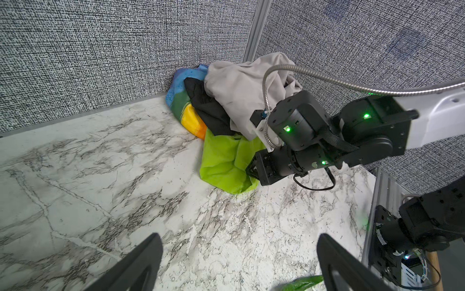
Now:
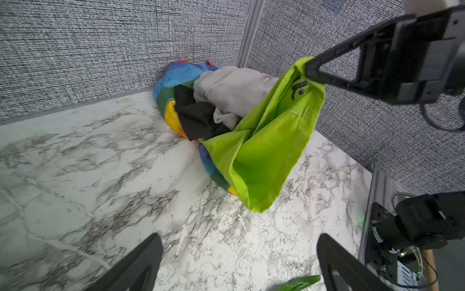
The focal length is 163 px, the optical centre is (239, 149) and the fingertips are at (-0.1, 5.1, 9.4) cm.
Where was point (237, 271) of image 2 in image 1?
[244, 270]
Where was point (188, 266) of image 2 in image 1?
[198, 264]
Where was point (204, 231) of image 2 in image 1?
[212, 231]
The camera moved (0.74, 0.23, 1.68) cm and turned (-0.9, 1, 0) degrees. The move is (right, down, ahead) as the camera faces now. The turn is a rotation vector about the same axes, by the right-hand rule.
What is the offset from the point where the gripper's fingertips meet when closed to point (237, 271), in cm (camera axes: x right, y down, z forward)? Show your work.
Match in image 1: (244, 270)
Lens distortion: small
Corrected for the turn = (244, 270) rotated by (0.9, -1, 0) degrees = (241, 266)
Disparity in y = 266 - 271 = -5 px, too small to triangulate
Estimated depth: about 29.2 cm
Right of the camera: about -0.3 cm
Down from the camera: about 20.5 cm
Offset = (right, down, depth) - fingertips = (-0.3, 20.5, 29.2) - (-0.1, 5.1, 9.4) = (-0.2, 15.4, 19.8) cm
Between the fingers? no
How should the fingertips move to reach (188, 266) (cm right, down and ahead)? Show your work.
Match in image 1: (198, 264)
Lens distortion: small
Corrected for the turn = (198, 264) rotated by (0.9, -1, 0) degrees = (195, 261)
Disparity in x = 195 - 188 = 7 px, too small to triangulate
Estimated depth: about 27.6 cm
Right of the camera: about -8.7 cm
Down from the camera: about 18.5 cm
Offset = (right, down, depth) - fingertips = (-8.7, 18.5, 27.6) - (-0.1, 5.1, 9.4) = (-8.6, 13.4, 18.2) cm
Between the fingers? no
